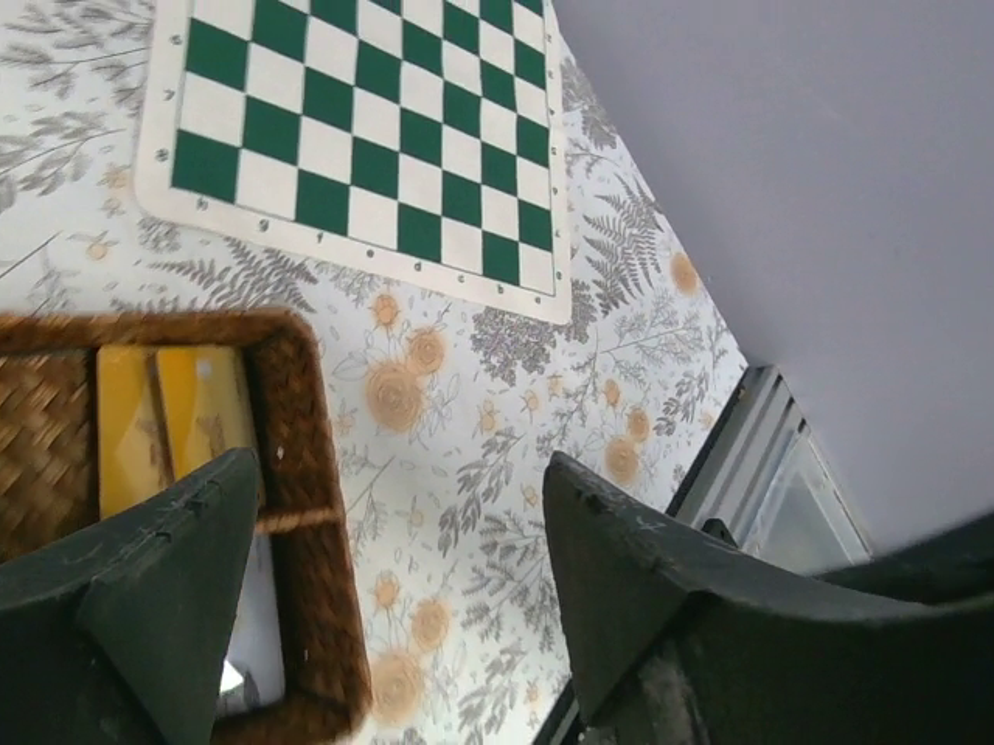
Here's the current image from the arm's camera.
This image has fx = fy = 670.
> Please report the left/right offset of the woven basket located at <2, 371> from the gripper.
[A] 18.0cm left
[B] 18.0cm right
A
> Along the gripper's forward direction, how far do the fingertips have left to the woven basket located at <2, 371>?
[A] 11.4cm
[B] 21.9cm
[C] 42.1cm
A
